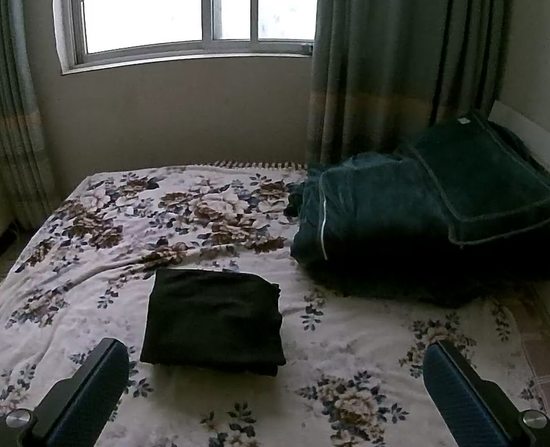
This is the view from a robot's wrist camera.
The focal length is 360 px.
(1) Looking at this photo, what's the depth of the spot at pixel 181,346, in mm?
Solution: About 838 mm.
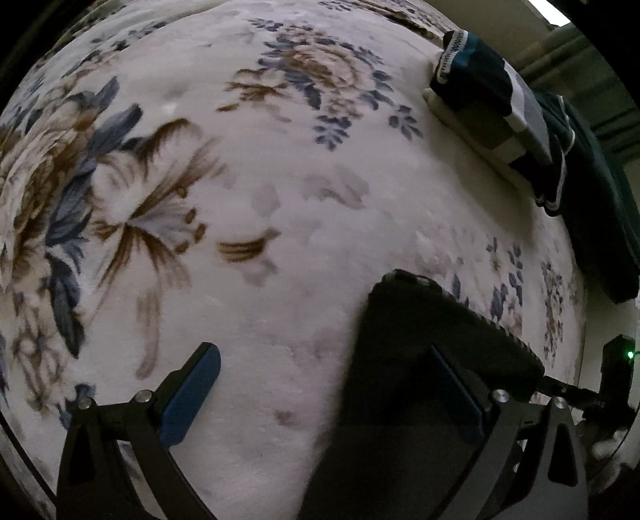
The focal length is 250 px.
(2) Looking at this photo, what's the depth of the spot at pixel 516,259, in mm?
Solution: About 273 mm.
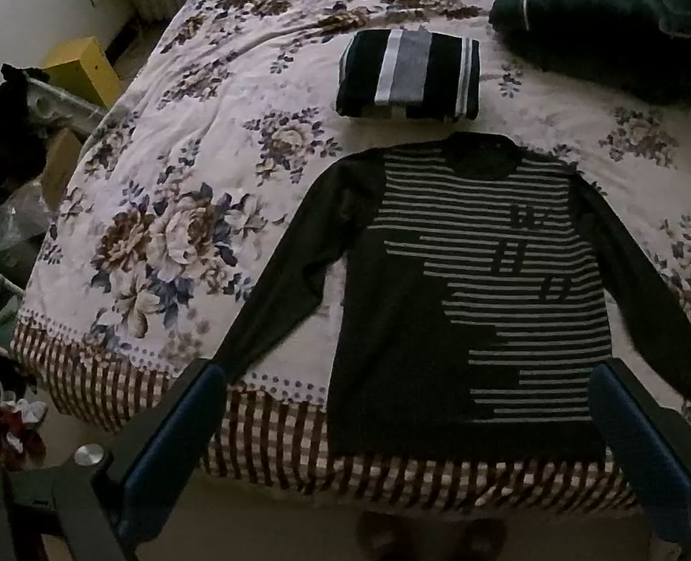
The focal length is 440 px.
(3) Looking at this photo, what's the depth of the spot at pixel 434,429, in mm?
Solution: About 658 mm.
